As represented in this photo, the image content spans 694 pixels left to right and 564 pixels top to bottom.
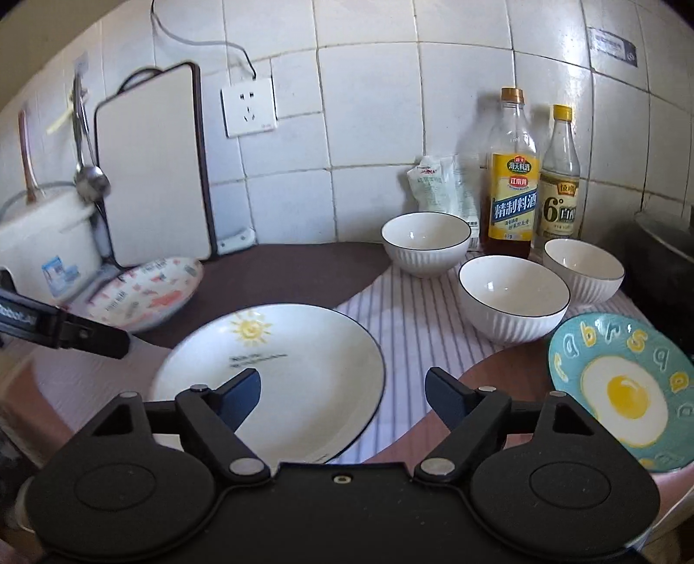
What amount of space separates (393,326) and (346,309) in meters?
0.062

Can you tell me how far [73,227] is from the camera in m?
0.459

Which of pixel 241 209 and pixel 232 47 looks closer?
pixel 232 47

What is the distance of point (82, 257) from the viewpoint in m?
0.495

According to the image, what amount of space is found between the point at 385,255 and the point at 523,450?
446 mm

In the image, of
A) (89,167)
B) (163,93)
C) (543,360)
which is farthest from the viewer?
(89,167)

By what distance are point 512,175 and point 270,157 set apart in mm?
380

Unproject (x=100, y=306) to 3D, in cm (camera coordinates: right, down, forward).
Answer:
(-37.7, 1.0, 39.9)

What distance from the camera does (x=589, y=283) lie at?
0.280m

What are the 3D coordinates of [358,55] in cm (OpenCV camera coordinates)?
(2.8, -36.9, 38.0)

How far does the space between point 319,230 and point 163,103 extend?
374 mm

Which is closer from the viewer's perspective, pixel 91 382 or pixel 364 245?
pixel 91 382

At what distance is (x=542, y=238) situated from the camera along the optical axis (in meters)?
0.436

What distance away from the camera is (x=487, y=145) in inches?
16.72

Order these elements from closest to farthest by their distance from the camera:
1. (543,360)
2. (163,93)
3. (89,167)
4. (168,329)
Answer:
(543,360), (168,329), (163,93), (89,167)

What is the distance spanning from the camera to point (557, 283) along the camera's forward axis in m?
0.280

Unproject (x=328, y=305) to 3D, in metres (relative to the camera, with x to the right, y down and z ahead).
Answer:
(-0.014, 0.007, 0.381)

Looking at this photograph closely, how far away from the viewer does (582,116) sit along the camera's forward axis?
1.168 ft

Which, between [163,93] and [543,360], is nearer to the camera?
[543,360]

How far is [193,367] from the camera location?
0.280 metres

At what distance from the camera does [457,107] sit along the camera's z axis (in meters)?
0.403

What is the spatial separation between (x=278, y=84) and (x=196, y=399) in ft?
1.649

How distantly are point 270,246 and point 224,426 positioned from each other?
0.513 metres
